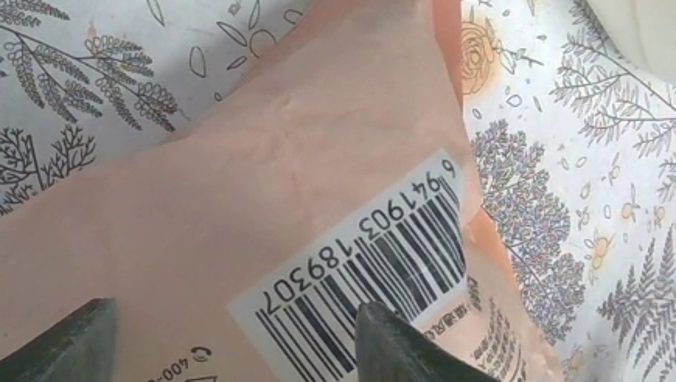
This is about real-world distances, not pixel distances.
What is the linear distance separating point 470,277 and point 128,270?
88 millimetres

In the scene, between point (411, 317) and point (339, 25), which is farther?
point (339, 25)

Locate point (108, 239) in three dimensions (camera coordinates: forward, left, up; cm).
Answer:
(15.5, 5.6, -1.2)

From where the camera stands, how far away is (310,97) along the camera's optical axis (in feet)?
0.570

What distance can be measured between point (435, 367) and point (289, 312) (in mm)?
56

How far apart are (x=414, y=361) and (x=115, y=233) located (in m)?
0.084

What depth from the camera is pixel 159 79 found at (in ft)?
0.602

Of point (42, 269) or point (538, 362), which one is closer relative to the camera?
point (42, 269)

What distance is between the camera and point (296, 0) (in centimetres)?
20.8

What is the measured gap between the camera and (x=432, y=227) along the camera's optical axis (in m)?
0.173

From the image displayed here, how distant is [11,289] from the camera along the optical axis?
0.493 ft

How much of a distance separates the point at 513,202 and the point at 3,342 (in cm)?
21.5

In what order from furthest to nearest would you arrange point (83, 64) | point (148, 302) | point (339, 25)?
point (339, 25) > point (83, 64) > point (148, 302)

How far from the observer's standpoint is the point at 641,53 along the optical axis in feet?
0.942

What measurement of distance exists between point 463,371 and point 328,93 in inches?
3.63

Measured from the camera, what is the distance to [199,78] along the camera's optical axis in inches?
7.53

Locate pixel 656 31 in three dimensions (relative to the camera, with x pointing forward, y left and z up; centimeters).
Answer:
(26.5, -11.5, 5.8)

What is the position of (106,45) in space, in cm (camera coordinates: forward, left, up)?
(17.2, 6.1, 3.9)

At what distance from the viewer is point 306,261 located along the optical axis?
15.9 cm

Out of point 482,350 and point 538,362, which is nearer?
point 482,350

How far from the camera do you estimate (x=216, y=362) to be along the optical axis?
147mm

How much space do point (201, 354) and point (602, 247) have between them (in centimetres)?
25.7

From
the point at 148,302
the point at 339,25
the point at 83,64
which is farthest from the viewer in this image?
the point at 339,25
